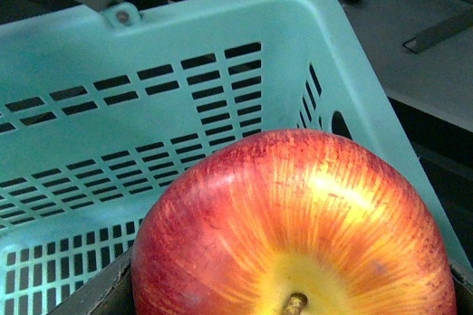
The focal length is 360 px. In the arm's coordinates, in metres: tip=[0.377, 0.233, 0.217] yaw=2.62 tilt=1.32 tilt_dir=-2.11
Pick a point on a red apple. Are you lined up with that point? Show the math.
Red apple: at (294, 266)
Spot straight below the gripper: (282, 259)
Error right in the picture ≈ -0.002 m
Error up in the picture ≈ -0.017 m
Picture right, in the arm's axes = (cos(yaw), sin(yaw)) = (cos(2.62), sin(2.62)) = (-0.867, 0.498)
Picture up, in the arm's axes = (-sin(yaw), cos(yaw)) = (-0.498, -0.867)
Move = error right · picture right + error up · picture up = -0.002 · (-0.867, 0.498) + (-0.017) · (-0.498, -0.867) = (0.010, 0.014) m
Goal = tip + move = (0.377, 0.233) + (0.010, 0.014) = (0.387, 0.247) m
Distance to move = √(0.010² + 0.014²) = 0.017 m
Lined up (within 0.02 m)? 0.017 < 0.02, so yes
